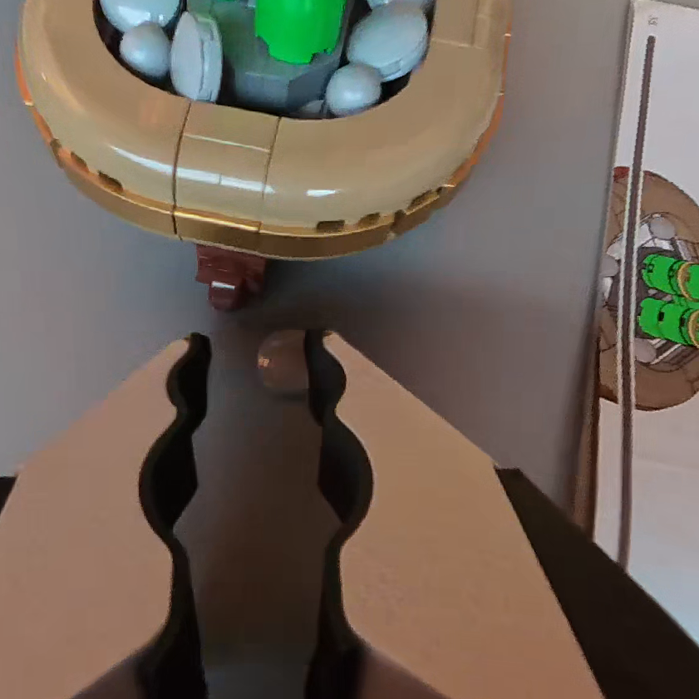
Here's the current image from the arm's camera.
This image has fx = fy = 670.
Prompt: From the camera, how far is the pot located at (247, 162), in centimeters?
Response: 11.7 cm

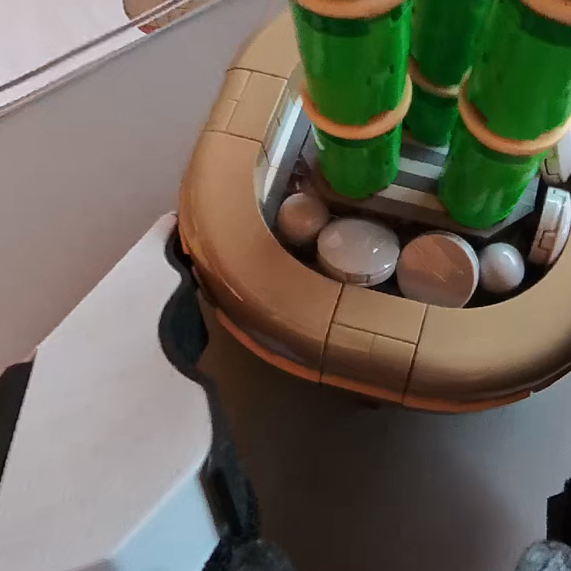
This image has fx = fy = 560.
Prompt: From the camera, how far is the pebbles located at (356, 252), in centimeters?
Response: 10.7 cm

